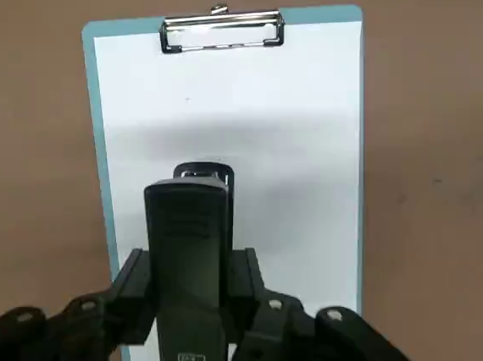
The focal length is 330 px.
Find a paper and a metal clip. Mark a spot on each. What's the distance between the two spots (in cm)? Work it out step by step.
Paper: at (280, 125), depth ≈ 26.8 cm
Metal clip: at (222, 30), depth ≈ 25.5 cm
Difference in the image plane ≈ 8.8 cm
Depth difference = 26.8 - 25.5 = 1.3 cm
Total distance = √(difference in the image plane² + depth difference²) = √(8.8² + 1.3²) = 8.9 cm
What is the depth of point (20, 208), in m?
0.280
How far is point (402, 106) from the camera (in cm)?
26.8
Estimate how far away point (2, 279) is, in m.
0.290
